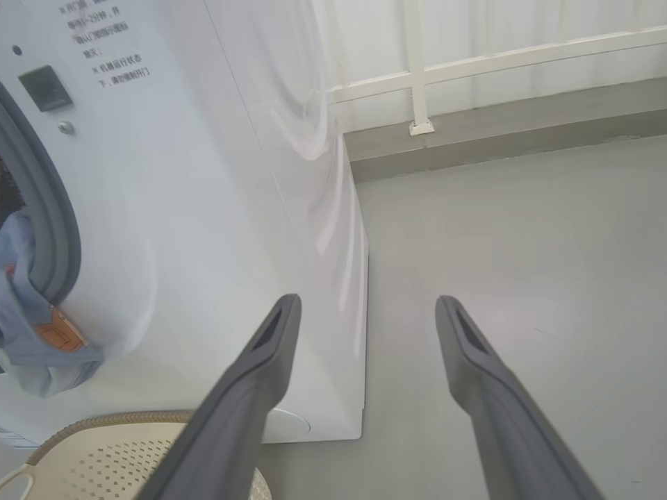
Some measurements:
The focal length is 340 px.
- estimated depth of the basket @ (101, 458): 44 cm
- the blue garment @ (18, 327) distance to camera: 30 cm
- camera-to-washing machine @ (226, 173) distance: 22 cm
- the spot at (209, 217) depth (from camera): 24 cm
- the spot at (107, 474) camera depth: 45 cm
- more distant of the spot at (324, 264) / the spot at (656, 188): The spot at (656, 188)
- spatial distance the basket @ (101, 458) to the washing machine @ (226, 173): 46 cm
